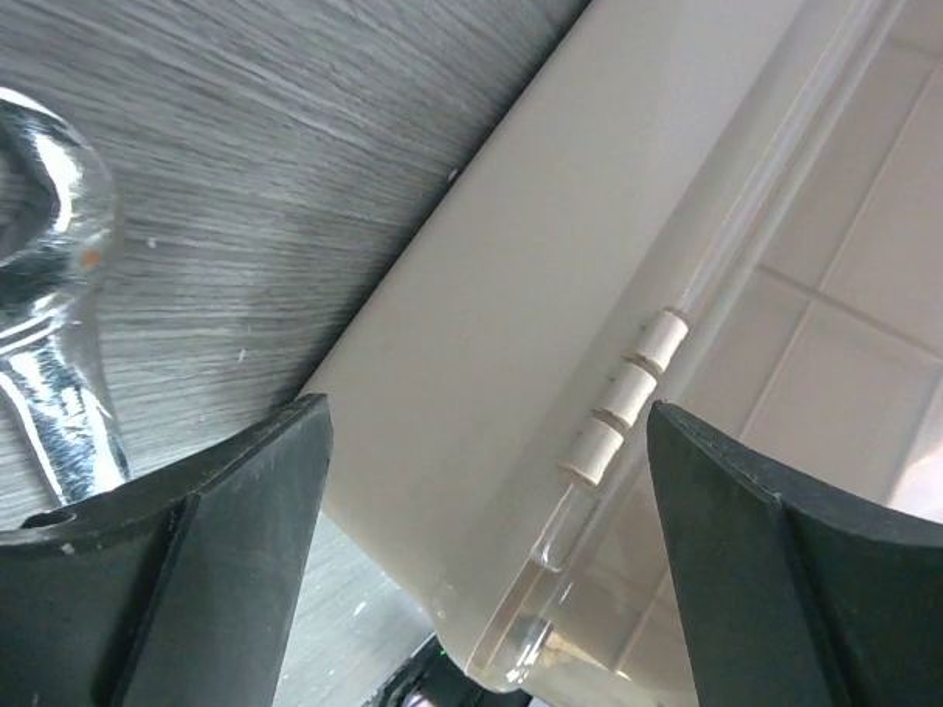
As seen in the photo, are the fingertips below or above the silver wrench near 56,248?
below

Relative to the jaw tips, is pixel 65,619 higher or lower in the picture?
lower

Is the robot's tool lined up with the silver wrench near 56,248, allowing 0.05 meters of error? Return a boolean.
false

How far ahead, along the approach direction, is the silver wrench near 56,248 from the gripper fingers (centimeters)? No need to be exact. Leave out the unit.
1

